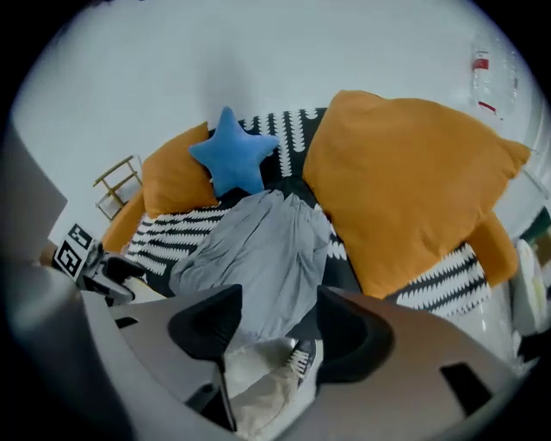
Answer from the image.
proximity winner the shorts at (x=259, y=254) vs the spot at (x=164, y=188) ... shorts at (x=259, y=254)
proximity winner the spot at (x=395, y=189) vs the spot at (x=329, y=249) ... spot at (x=395, y=189)
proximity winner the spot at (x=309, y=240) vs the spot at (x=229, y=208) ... spot at (x=309, y=240)
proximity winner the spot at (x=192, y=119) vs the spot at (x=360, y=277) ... spot at (x=360, y=277)
